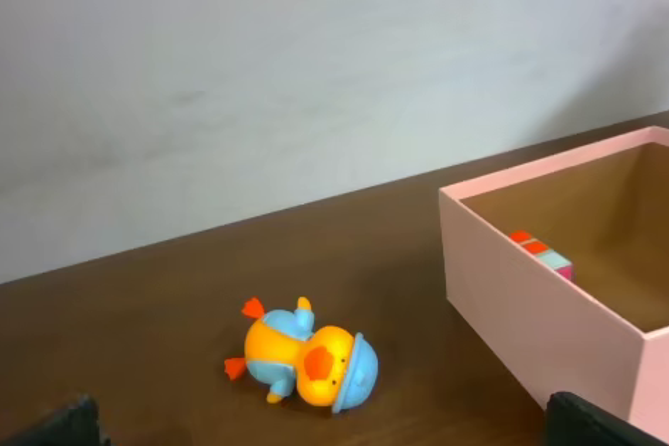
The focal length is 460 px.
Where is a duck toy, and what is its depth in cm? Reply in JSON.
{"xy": [321, 361], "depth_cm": 29.1}
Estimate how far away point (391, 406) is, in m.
0.306
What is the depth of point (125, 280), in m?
0.536
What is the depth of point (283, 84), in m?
0.553
